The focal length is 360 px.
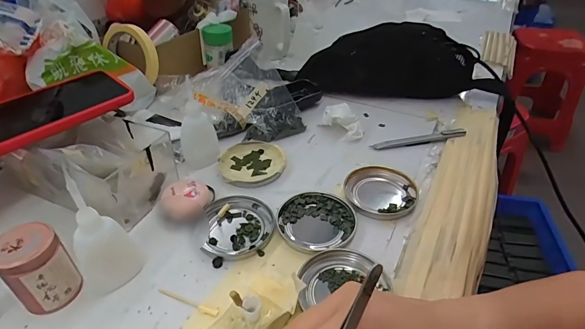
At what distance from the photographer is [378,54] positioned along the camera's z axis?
0.62m

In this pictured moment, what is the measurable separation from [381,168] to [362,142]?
71 mm

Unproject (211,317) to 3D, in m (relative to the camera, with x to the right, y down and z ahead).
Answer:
(-0.065, 0.124, 0.294)

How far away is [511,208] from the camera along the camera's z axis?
1.06 meters

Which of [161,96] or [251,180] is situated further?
[161,96]

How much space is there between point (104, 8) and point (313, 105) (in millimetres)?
418

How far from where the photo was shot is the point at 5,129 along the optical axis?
17.92 inches

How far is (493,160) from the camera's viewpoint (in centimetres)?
45.3

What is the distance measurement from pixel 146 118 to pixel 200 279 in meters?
0.30

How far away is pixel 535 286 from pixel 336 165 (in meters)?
0.23

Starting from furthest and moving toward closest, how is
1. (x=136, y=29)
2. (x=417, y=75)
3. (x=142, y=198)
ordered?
(x=417, y=75), (x=136, y=29), (x=142, y=198)

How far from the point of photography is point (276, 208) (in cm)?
39.6

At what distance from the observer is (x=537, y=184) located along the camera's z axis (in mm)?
1400

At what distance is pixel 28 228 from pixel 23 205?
0.17m

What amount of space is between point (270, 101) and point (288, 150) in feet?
0.25

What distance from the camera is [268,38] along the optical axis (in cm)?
67.6

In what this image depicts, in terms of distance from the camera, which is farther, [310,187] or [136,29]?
[136,29]

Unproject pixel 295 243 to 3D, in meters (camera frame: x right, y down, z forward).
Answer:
(0.003, 0.077, 0.353)

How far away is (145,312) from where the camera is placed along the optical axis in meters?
0.30

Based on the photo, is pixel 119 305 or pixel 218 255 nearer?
pixel 119 305

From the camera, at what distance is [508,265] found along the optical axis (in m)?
0.94

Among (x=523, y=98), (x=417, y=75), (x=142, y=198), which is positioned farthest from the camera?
(x=523, y=98)

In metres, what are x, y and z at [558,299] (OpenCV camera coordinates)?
(0.214, 0.108, 0.292)
